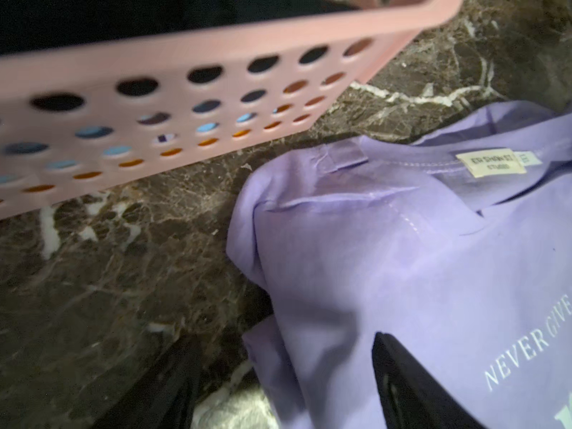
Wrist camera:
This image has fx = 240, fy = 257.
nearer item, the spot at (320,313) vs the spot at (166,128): the spot at (166,128)
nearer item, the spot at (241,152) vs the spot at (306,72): the spot at (306,72)
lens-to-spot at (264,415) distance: 0.116 metres
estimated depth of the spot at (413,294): 0.118 metres
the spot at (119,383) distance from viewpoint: 0.103 metres
